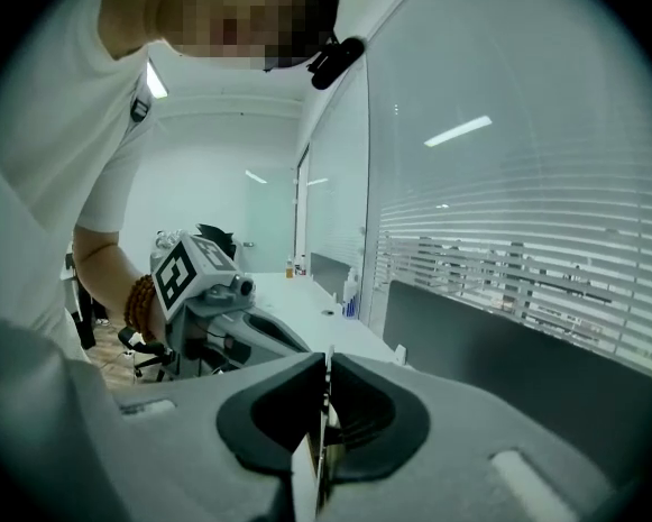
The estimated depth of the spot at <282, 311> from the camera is 933 millimeters.
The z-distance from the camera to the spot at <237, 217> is 2536 millimeters.
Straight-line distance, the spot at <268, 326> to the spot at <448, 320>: 420 millimeters.
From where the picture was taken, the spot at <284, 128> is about 2418 millimeters away.
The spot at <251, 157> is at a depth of 2413 millimeters.
